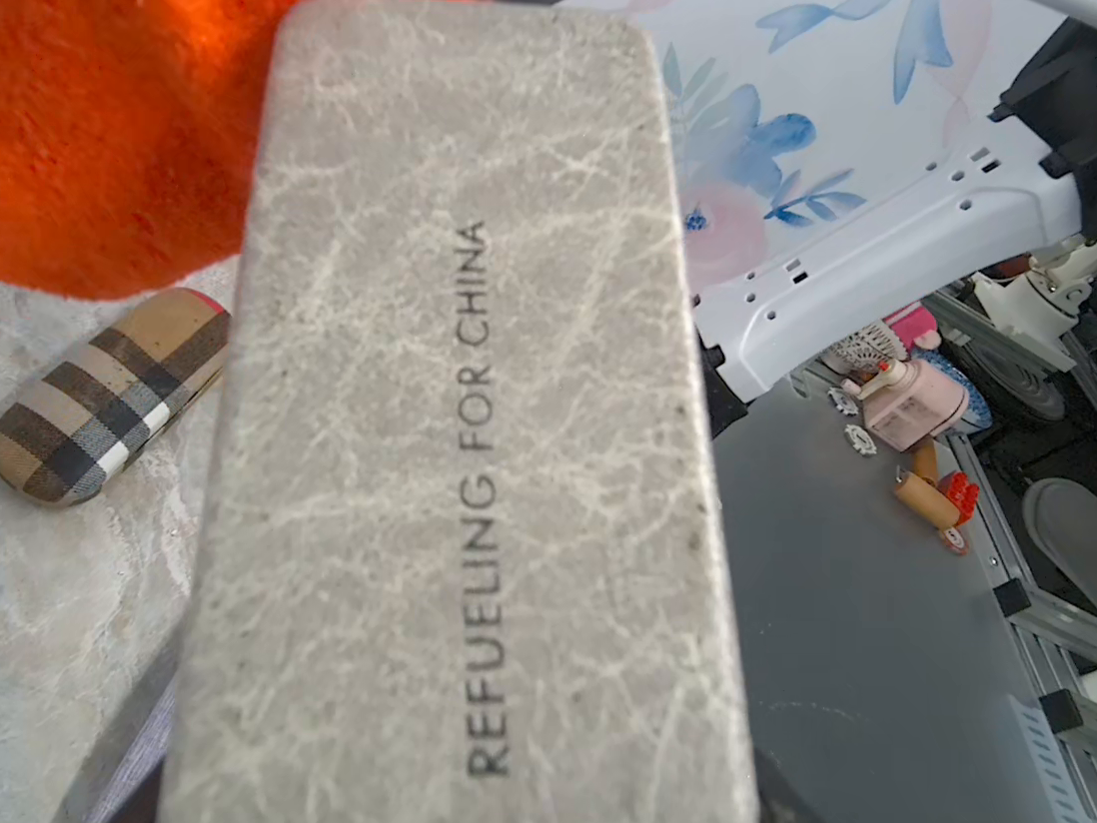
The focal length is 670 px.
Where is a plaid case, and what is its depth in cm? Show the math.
Position in the image: (82, 421)
Edges: (72, 352), (153, 434)
Size in the image = √((153 - 72)² + (434 - 352)²) = 115 px
Real size ≈ 6.3 cm
Distance = focal length · real size / size in the image = 670 · 6.3 / 115 = 36.7 cm
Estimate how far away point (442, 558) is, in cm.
8.0
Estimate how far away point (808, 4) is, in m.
0.600
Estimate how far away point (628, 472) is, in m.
0.085
